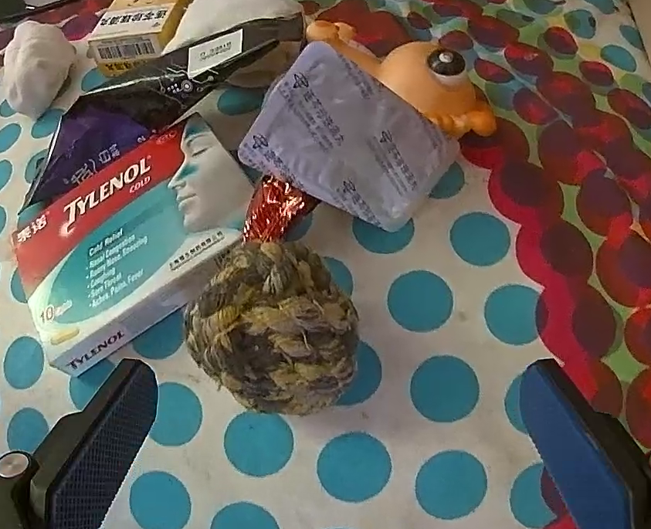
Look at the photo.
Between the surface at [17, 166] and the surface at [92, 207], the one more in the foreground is the surface at [92, 207].
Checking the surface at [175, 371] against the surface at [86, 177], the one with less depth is the surface at [175, 371].
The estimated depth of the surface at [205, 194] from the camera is 17.7 centimeters.
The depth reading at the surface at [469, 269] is 17.6 centimeters.
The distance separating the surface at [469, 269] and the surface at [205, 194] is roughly 10.5 centimeters.
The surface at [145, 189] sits 18.0 centimeters from the camera.
